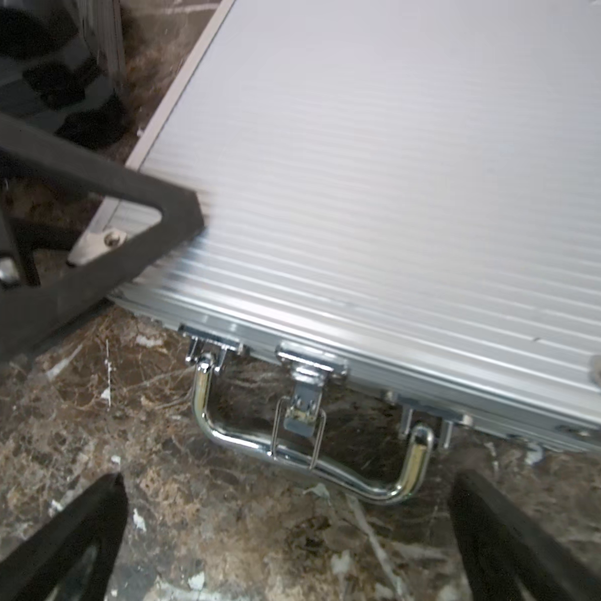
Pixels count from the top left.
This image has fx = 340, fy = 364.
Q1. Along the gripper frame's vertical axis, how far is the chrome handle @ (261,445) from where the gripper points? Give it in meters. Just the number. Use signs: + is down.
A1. 0.037

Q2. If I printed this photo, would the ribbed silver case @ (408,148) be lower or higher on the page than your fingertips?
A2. higher

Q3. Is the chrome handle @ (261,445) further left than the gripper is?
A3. yes

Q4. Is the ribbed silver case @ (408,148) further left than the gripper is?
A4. no

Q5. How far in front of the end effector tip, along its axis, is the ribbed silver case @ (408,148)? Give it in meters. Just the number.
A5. 0.087

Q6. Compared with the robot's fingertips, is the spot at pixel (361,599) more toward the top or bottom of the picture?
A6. bottom

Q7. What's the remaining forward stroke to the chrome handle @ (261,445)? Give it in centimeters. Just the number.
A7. 4.7

